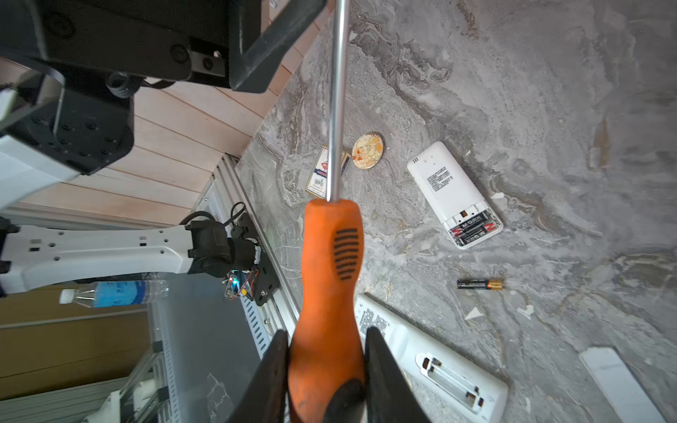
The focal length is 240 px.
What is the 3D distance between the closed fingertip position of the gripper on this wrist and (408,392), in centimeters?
4.0

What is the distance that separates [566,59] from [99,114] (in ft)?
1.50

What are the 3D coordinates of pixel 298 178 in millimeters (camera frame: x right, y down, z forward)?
(-51, -57, 486)

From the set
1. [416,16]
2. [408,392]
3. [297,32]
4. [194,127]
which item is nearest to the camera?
[408,392]

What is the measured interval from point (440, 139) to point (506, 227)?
0.14m

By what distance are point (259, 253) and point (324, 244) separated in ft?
1.49

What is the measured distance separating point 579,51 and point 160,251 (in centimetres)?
58.1

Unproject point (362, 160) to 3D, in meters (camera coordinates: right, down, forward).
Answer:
(0.066, -0.074, 0.394)

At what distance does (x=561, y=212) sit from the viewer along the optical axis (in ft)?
0.80

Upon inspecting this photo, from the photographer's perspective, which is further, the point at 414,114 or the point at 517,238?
the point at 414,114

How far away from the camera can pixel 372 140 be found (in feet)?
1.27

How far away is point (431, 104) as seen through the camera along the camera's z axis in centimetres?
34.7

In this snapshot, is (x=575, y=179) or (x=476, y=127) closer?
(x=575, y=179)

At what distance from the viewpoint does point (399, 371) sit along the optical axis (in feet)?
0.23

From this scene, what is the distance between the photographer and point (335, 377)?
7.6 cm

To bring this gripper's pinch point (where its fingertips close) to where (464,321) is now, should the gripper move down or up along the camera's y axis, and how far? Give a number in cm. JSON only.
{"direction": "down", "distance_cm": 7.4}

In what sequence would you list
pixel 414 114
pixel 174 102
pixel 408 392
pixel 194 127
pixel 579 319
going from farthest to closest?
pixel 194 127
pixel 174 102
pixel 414 114
pixel 579 319
pixel 408 392

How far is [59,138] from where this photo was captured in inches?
7.04

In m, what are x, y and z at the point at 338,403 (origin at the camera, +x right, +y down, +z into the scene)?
(0.005, 0.058, 0.075)

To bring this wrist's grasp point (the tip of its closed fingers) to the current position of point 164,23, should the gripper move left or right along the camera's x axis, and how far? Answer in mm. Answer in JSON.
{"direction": "left", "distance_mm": 71}

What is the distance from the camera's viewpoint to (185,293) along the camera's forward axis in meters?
0.67

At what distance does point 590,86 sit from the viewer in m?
0.25

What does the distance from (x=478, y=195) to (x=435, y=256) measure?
0.09 m

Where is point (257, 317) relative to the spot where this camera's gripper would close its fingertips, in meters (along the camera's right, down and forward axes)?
(-0.131, 0.158, 0.385)

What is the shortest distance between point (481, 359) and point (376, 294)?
13.4cm

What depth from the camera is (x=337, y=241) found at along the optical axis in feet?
0.24

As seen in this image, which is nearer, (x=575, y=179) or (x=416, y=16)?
(x=575, y=179)
